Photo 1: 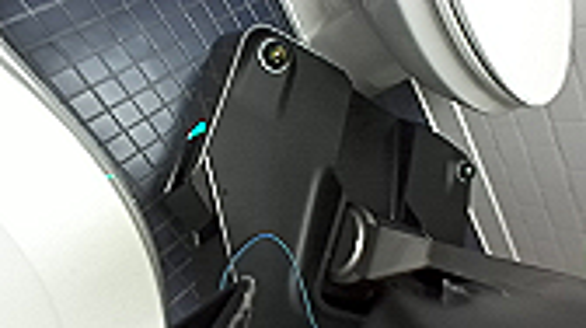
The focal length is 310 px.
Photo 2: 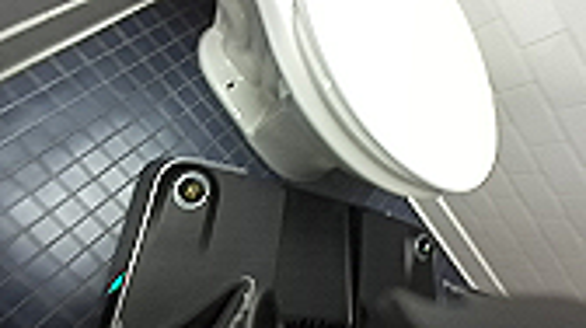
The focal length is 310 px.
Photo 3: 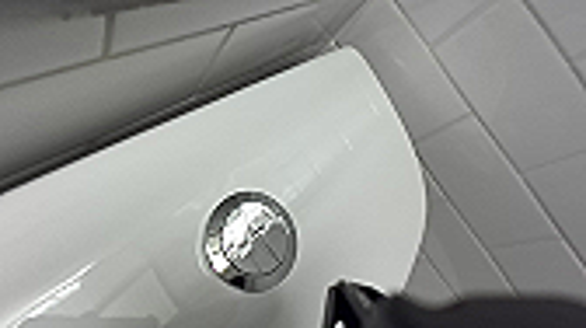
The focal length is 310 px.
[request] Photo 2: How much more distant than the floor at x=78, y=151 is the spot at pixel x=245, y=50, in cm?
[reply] 17.5 cm
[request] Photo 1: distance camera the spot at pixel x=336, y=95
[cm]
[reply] 57.9 cm
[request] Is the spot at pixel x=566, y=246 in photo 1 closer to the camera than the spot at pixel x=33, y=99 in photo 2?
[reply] no
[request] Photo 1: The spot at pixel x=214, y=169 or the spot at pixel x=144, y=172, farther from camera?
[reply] the spot at pixel x=144, y=172
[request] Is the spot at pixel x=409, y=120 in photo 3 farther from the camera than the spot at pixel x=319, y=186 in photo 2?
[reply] no
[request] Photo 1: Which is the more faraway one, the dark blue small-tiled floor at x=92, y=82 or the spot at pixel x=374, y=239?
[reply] the dark blue small-tiled floor at x=92, y=82
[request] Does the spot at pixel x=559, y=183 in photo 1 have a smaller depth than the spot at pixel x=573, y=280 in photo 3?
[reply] no
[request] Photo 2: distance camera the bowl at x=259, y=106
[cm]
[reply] 88.4 cm
